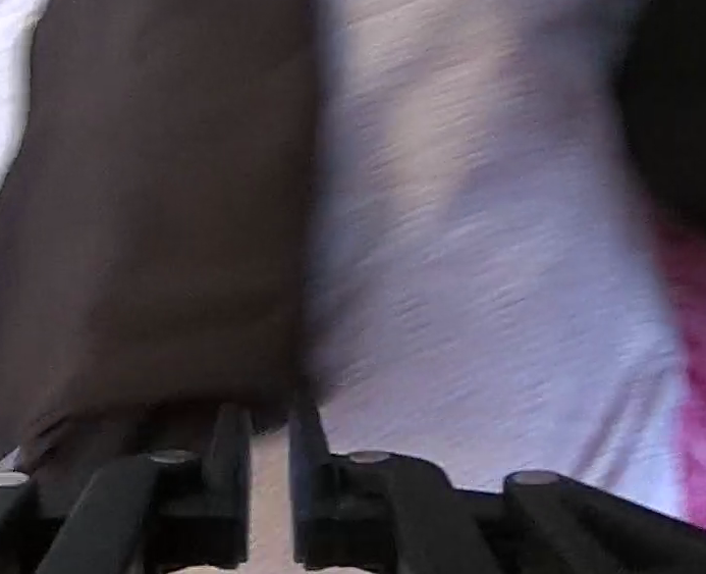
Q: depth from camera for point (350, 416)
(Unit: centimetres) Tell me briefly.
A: Somewhere near 21.7 centimetres.
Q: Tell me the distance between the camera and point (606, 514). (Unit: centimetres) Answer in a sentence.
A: I'd estimate 9.1 centimetres.
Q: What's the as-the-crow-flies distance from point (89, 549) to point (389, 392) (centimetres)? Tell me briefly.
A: Estimated: 14.0 centimetres.
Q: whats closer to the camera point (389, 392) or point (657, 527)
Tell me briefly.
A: Point (657, 527), I think.
